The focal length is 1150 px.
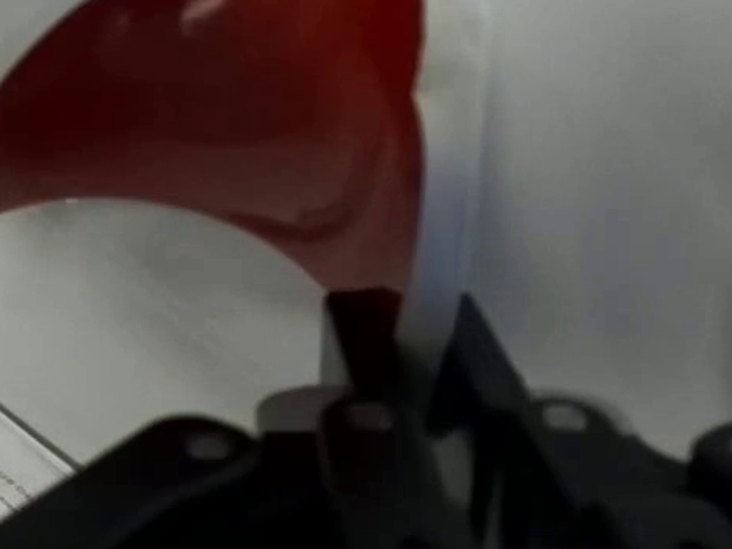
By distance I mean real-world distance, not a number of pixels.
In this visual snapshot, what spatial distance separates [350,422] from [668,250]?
0.075 meters

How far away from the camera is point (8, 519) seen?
105mm

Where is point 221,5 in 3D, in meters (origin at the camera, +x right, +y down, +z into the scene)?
(-0.022, -0.041, 0.173)

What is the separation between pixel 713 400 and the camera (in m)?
0.199

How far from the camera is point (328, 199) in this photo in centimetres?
18.7

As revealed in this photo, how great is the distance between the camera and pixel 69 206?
20.3 cm

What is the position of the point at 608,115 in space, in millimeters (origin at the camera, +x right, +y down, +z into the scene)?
(34, -23, 172)

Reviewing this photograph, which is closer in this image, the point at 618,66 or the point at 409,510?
the point at 409,510

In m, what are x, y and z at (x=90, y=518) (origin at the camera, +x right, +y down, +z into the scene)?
(-0.026, 0.023, 0.105)

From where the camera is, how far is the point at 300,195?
0.620ft

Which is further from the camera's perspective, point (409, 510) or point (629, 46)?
point (629, 46)

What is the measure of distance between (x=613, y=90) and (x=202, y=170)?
66mm

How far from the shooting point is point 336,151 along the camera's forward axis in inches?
7.19

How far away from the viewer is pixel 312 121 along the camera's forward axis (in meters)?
0.181

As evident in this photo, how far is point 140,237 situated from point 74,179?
0.016 metres

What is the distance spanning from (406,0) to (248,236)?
0.051 metres

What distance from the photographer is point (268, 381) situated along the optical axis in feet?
0.716

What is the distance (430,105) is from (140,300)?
0.073 m

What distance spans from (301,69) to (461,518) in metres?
0.091

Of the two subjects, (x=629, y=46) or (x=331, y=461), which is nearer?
(x=331, y=461)

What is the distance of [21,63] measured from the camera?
186 millimetres
